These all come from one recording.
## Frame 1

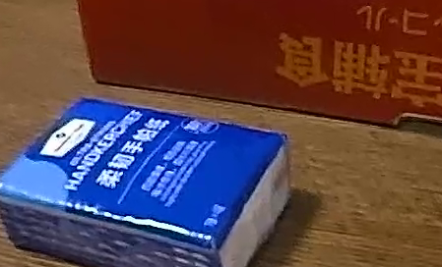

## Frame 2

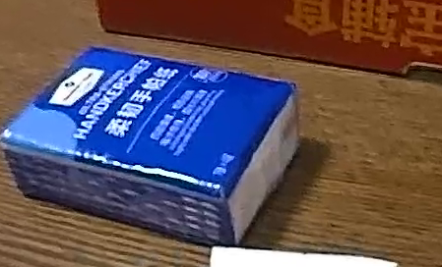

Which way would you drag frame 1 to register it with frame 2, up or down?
up
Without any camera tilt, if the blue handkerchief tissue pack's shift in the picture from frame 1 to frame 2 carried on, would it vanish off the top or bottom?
top
